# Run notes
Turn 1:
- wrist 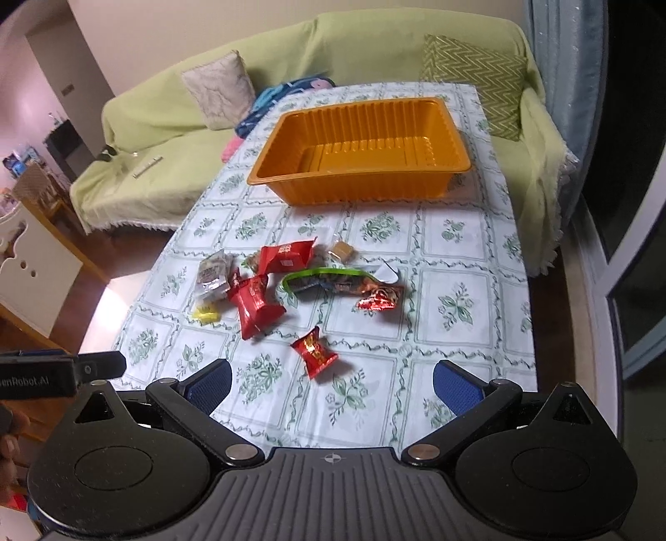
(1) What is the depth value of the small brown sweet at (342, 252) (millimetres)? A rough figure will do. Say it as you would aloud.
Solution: three hundred forty-two millimetres
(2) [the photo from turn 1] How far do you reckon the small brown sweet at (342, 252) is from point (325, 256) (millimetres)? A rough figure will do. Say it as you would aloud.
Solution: twenty-four millimetres
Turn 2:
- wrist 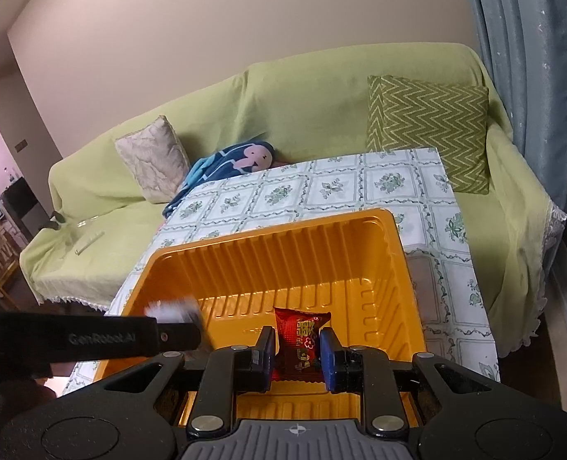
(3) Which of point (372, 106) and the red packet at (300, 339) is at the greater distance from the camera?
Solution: point (372, 106)
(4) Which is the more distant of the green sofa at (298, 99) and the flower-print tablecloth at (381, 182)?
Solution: the green sofa
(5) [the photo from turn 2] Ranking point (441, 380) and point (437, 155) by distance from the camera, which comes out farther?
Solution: point (437, 155)
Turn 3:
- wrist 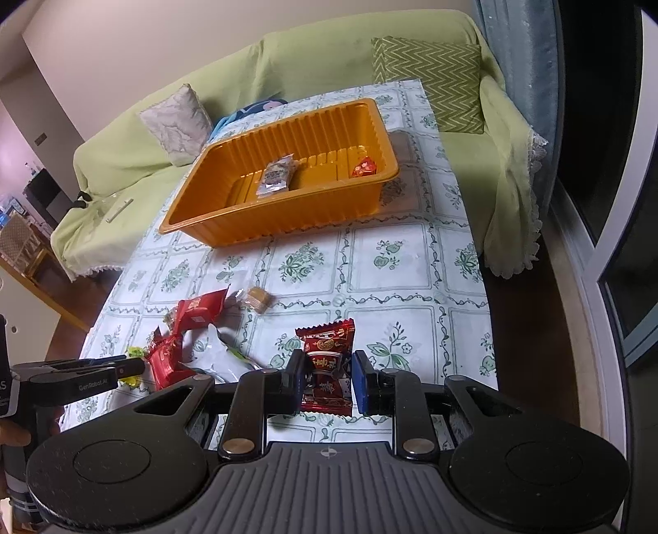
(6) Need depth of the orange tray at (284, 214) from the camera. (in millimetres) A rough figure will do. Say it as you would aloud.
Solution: three hundred seventeen millimetres
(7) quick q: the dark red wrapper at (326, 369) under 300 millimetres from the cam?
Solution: yes
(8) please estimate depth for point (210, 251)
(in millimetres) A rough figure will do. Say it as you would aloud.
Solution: three hundred seventy-one millimetres
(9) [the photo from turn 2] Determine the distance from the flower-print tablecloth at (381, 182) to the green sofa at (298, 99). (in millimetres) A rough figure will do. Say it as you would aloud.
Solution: seven hundred ninety-nine millimetres
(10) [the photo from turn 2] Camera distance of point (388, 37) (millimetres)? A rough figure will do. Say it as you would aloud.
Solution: one thousand thirty-seven millimetres
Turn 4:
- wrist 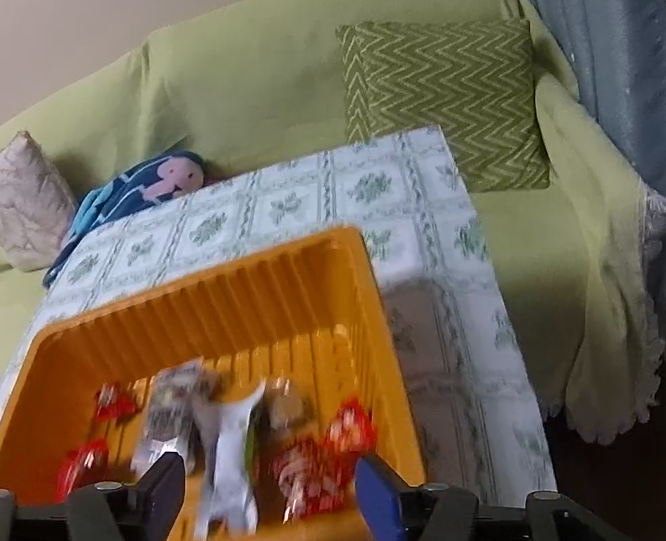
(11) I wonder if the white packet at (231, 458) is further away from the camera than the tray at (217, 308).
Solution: no
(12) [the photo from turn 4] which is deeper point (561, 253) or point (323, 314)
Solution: point (561, 253)
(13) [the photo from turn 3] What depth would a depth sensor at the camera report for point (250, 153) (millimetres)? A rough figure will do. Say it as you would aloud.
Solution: four hundred thirty-nine millimetres
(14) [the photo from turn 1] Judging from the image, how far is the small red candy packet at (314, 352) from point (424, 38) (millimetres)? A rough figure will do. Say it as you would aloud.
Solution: one thousand three hundred twenty millimetres
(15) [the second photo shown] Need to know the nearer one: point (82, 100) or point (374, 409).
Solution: point (374, 409)
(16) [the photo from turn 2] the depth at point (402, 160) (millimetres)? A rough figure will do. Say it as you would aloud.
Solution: four hundred seventy millimetres
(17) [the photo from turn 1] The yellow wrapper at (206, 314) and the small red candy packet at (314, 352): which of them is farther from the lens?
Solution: the yellow wrapper
